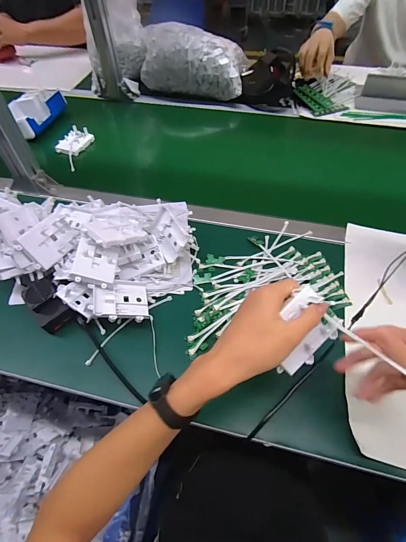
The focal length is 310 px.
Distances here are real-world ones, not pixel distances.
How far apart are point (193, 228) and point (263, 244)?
13.3 centimetres

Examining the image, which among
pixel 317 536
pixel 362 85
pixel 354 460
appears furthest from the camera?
pixel 362 85

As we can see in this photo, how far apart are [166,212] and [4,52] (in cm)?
101.0

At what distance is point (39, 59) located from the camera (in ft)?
3.471

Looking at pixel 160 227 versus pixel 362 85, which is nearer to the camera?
pixel 160 227

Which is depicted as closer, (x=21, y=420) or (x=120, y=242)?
(x=120, y=242)

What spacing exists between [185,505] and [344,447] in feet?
0.828

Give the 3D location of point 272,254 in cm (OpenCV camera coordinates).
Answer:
(12.1, -2.9, 53.4)

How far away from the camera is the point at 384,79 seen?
0.801 m

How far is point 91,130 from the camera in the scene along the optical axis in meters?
0.956

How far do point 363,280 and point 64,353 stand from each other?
0.511 metres

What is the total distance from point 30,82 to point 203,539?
139.2cm

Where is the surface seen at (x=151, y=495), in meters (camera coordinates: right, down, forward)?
(-0.077, 0.338, 0.463)

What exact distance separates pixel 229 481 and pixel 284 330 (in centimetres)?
31.5

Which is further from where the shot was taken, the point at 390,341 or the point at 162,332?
the point at 162,332

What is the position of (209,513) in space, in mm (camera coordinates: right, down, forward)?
(9, 356, 450)

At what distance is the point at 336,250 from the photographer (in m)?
0.542

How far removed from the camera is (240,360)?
0.289 m

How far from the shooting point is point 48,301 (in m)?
0.447

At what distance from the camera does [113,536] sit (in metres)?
0.445

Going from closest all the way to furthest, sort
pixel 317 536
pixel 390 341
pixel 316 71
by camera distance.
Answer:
pixel 390 341 → pixel 317 536 → pixel 316 71

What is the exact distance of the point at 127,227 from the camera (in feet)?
1.570

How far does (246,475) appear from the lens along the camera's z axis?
461 millimetres
